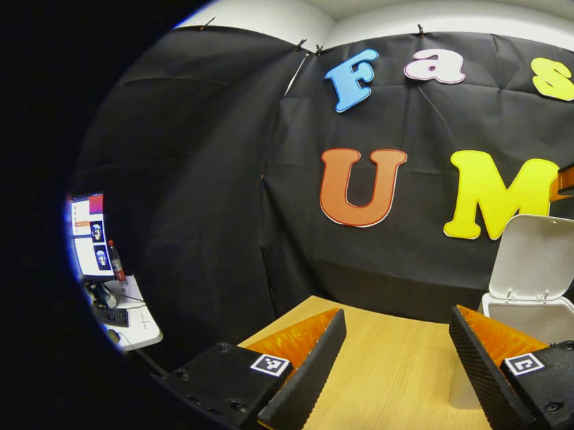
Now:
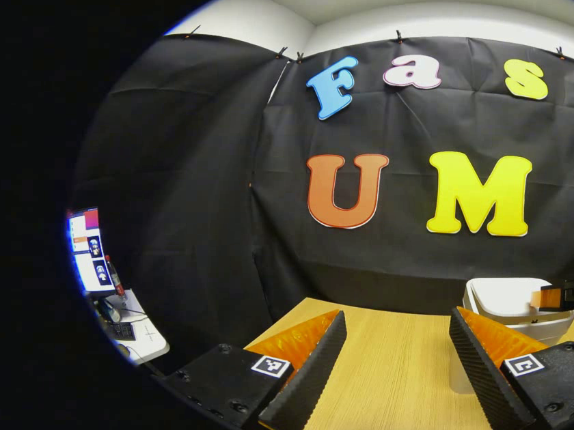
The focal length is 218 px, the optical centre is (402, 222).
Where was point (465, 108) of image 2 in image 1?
[490, 106]
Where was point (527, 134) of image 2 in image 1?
[554, 136]
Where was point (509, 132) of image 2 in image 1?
[536, 133]
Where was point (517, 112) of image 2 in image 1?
[545, 113]
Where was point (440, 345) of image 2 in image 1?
[445, 352]
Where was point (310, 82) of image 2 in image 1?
[329, 75]
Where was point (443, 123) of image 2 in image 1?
[466, 120]
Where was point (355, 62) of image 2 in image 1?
[375, 55]
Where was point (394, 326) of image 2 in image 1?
[400, 333]
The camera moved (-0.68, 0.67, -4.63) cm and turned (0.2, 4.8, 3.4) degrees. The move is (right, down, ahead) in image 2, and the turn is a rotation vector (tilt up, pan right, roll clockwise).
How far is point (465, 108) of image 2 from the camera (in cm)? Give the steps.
Match in image 1: (490, 106)
Lens distortion: too large to triangulate
Depth ≈ 66.5 cm
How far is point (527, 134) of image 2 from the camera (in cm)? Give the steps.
Match in image 1: (554, 136)
Lens distortion: too large to triangulate
Depth ≈ 63.2 cm
